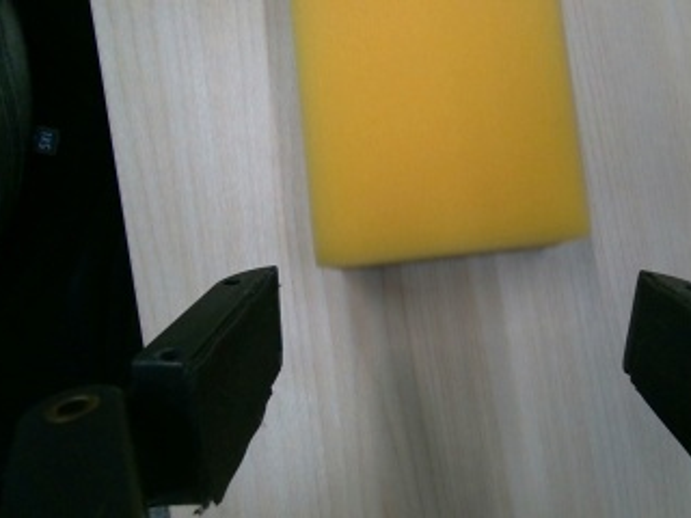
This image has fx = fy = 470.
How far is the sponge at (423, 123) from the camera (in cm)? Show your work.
Real size ~ 6.9 cm
Edge pixels: (306, 135), (572, 108)
Apparent size = sqrt((572 - 306)**2 + (135 - 108)**2) = 267 px
Depth = focal length * real size / apparent size = 470 * 6.9 / 267 = 12.1 cm
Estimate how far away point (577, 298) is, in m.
0.149
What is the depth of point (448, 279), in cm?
14.9
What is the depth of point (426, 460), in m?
0.148
